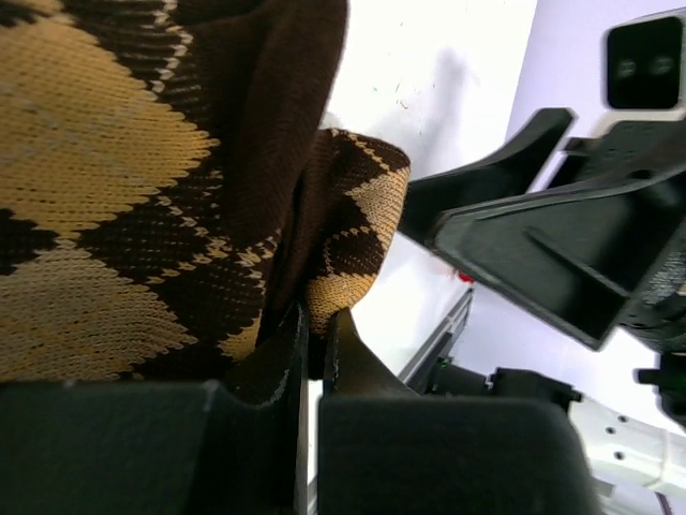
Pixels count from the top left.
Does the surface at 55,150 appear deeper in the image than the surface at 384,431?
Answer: Yep
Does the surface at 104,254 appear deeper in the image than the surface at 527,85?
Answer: Nope
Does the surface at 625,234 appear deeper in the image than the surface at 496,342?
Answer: Nope
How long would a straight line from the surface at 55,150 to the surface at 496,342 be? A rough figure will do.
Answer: Best guess: 77 centimetres.
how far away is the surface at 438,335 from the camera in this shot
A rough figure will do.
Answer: Depth: 50 centimetres.
